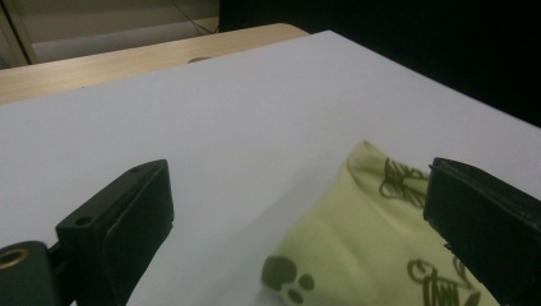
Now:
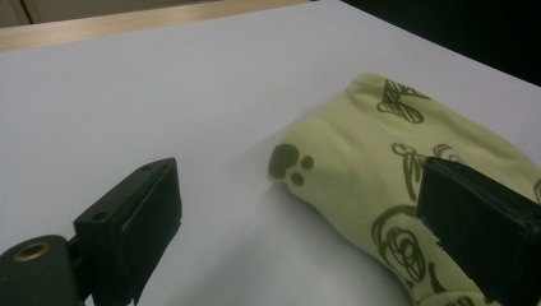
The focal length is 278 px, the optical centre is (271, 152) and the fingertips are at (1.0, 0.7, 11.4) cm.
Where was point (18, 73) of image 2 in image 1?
out of view
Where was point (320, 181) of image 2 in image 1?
[322, 303]
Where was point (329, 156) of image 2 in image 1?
[333, 278]
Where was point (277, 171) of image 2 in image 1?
[272, 283]
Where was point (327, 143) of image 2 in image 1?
[330, 258]
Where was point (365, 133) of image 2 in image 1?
[374, 244]
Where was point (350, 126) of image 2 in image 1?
[356, 234]
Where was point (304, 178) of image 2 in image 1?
[303, 298]
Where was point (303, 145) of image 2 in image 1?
[301, 260]
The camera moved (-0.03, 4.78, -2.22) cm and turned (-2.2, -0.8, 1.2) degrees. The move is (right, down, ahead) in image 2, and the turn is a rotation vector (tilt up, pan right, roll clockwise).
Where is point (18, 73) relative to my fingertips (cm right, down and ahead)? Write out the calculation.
In image 1: out of view, so can't triangulate
Depth by eye: about 21.7 cm
Right of the camera: about -19.9 cm
Down from the camera: about -6.2 cm
Offset = (right, down, depth) - fingertips = (-19.9, -6.2, 21.7) - (1.0, 0.7, 11.4) = (-20.9, -6.9, 10.3) cm
Between the fingers? no
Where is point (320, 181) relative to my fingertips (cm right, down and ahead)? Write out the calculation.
In image 1: (322, 303)
Lens distortion: small
Without the rotation = (322, 303) rotated by (2.2, 0.8, -1.2) degrees = (328, 289)
Disparity in y = 289 - 181 = 108 px
Pixels from centre = 289 - 152 = 137 px
Depth = (focal length * move down - pixels from centre * move ahead) / disparity = (278 * 4.78 - 137 * (-2.22)) / 108 = (1328.84 - (-304.14)) / 108 = 1632.98 / 108 = 15.1 cm
Right of the camera = (x - centre x) * depth / focal length = (320 - 271) * 15.1 / 278 = 2.7 cm
Down from the camera = (y - centre y) * depth / focal length = (181 - 152) * 15.1 / 278 = 1.6 cm
Offset = (right, down, depth) - fingertips = (2.7, 1.6, 15.1) - (1.0, 0.7, 11.4) = (1.7, 0.9, 3.7) cm
Between the fingers? no
